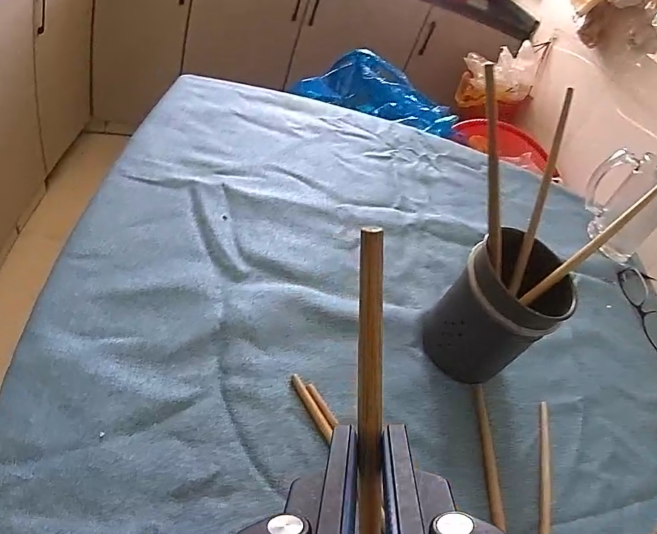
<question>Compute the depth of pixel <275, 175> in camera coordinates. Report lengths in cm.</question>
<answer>about 43.3 centimetres</answer>
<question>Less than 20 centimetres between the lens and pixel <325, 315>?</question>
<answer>no</answer>
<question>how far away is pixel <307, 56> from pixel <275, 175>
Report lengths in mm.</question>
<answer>about 1092 millimetres</answer>
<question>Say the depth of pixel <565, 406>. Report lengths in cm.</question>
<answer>about 33.9 centimetres</answer>
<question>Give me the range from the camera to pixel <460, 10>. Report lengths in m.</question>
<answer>about 1.200 metres</answer>
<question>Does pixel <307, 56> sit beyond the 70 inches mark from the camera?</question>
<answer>no</answer>
